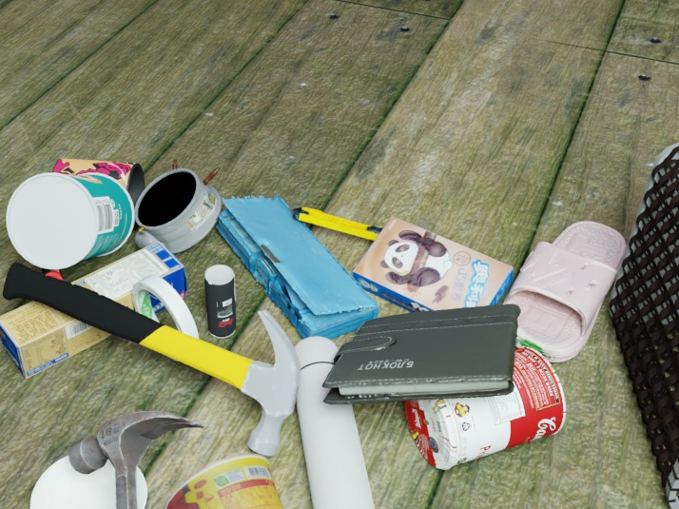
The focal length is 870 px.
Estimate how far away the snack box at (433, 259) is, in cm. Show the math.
Edges: (367, 249), (498, 303)
True span ≈ 15.6 cm
Span in pixels = √((498 − 367)² + (303 − 249)²) = 142 px
Depth = focal length × true span ÷ span in pixels = 870 × 15.6 ÷ 142 = 95.6 cm
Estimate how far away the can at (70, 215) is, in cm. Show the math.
Edges: (5, 219), (134, 219)
True span ≈ 14.4 cm
Span in pixels = 134 − 5 = 129 px
Depth = focal length × true span ÷ span in pixels = 870 × 14.4 ÷ 129 = 97.1 cm
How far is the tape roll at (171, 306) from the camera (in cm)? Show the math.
Edges: (131, 293), (196, 324)
True span ≈ 7.5 cm
Span in pixels = √((196 − 131)² + (324 − 293)²) = 72 px
Depth = focal length × true span ÷ span in pixels = 870 × 7.5 ÷ 72 = 90.6 cm
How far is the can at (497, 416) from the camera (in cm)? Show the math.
Edges: (419, 450), (557, 376)
True span ≈ 14.5 cm
Span in pixels = √((557 − 419)² + (450 − 376)²) = 157 px
Depth = focal length × true span ÷ span in pixels = 870 × 14.5 ÷ 157 = 80.4 cm
